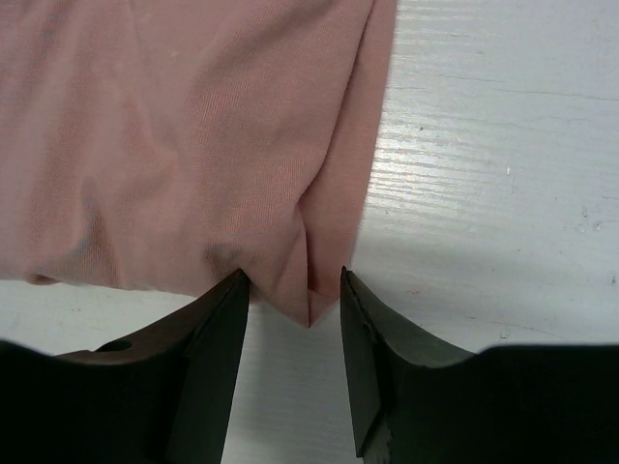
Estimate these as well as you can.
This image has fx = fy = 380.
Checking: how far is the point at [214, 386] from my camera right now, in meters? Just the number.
0.095

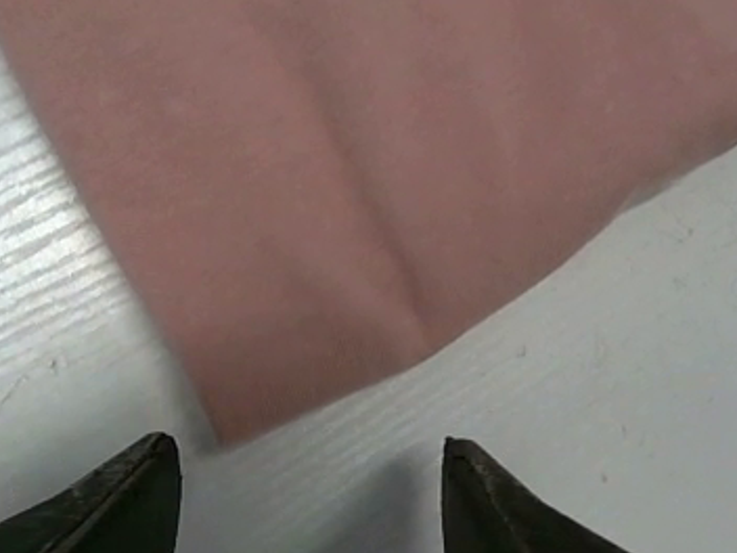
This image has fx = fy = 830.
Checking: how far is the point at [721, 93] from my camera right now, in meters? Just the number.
0.159

